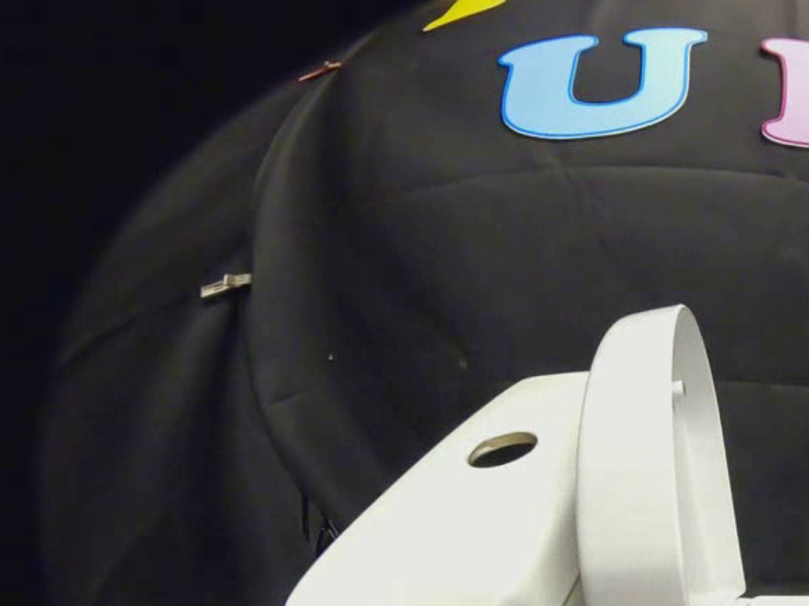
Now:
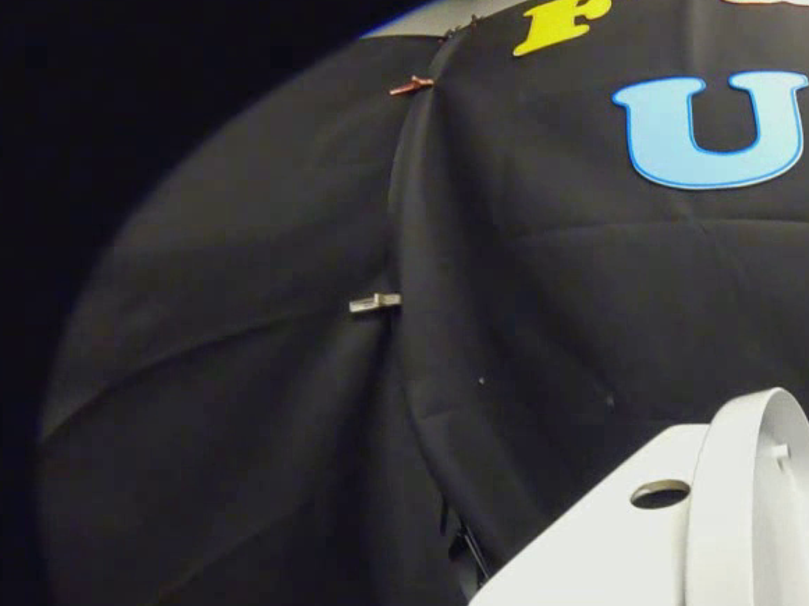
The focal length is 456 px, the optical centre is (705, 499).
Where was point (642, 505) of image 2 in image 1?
[481, 464]
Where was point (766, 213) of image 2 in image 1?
[638, 160]
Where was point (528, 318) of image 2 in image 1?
[379, 283]
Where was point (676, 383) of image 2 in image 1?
[535, 340]
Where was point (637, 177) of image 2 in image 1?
[505, 131]
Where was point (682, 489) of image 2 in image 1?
[530, 443]
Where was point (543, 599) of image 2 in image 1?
[371, 591]
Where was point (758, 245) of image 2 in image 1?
[624, 190]
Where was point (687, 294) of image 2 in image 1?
[544, 244]
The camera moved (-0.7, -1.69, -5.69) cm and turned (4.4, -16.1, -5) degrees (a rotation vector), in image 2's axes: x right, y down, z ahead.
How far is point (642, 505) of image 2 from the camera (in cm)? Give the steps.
Same point in image 1: (481, 464)
Lens distortion: too large to triangulate
Depth by eye: about 33.9 cm
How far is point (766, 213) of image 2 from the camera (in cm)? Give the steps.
Same point in image 1: (638, 160)
Lens distortion: too large to triangulate
Depth by eye: about 56.2 cm
